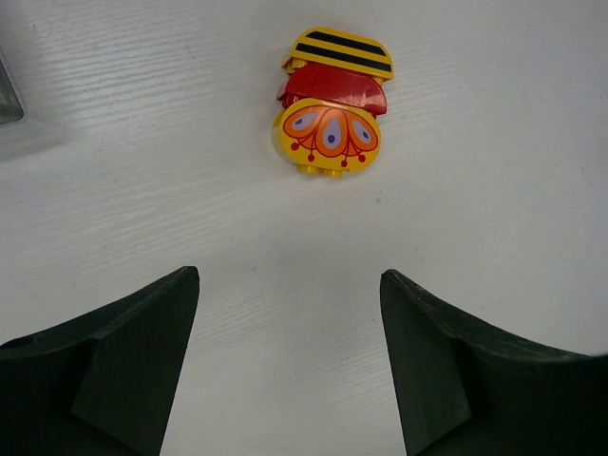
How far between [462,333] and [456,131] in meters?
0.225

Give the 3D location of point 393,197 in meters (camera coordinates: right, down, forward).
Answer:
(0.067, -0.026, 0.268)

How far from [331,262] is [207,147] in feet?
0.376

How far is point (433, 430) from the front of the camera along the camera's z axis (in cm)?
8.7

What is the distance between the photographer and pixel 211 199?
23.8cm

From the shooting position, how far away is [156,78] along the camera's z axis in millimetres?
217

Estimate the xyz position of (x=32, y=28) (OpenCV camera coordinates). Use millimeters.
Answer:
(-145, -111, 199)

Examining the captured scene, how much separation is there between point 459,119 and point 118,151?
0.232 meters

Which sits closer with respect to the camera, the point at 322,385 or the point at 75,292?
the point at 75,292

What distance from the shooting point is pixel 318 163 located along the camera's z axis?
22.0cm

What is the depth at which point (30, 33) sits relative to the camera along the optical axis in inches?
7.83

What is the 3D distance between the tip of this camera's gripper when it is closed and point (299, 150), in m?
0.093

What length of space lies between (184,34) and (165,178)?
0.279ft

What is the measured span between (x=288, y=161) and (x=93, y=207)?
0.398ft

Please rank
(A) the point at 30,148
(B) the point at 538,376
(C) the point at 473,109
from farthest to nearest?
(C) the point at 473,109 > (A) the point at 30,148 > (B) the point at 538,376

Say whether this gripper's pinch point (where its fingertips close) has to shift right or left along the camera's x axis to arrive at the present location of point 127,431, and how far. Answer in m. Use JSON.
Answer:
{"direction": "left", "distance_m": 0.037}

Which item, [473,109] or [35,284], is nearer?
[35,284]

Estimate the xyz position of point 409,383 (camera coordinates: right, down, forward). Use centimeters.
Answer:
(3.2, 4.3, 10.6)

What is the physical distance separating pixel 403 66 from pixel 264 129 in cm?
10.5

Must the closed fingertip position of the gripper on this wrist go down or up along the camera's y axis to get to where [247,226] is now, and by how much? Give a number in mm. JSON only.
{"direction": "up", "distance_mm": 22}

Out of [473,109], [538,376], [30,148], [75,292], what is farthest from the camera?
[473,109]

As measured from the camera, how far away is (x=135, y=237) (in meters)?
0.232

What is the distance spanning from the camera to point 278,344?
27.0 centimetres

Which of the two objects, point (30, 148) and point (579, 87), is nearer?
point (30, 148)

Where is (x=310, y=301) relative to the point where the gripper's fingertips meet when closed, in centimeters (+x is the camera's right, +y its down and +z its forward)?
(1.3, 3.2, 11.9)

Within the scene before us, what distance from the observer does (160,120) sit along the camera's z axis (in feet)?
0.729

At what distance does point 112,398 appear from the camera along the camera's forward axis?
0.084 meters
